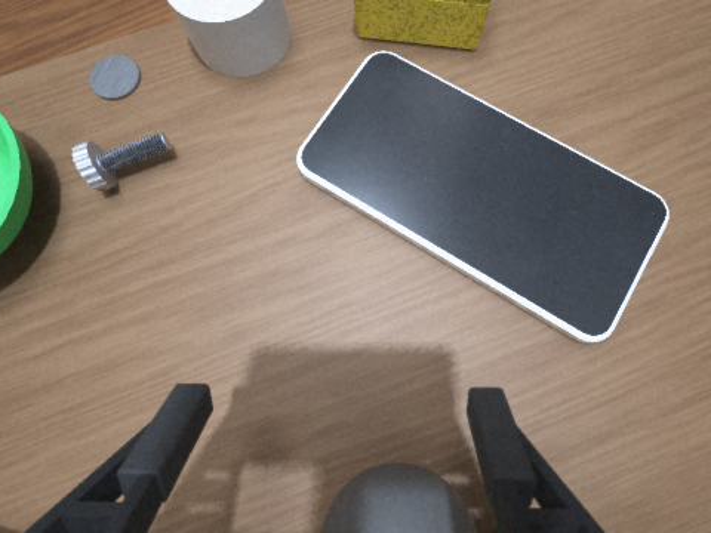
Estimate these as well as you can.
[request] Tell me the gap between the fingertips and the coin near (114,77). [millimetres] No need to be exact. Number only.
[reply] 181
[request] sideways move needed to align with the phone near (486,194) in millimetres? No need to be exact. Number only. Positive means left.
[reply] -52
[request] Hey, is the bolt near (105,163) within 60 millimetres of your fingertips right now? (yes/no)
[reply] no
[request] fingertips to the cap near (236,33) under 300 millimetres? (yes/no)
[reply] yes
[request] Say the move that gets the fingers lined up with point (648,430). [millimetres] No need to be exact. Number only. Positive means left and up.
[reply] -108, -46
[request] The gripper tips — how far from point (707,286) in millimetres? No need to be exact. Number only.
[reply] 156
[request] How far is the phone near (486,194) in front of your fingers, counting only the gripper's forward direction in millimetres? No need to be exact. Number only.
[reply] 86
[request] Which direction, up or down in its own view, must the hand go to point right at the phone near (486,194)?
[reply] up
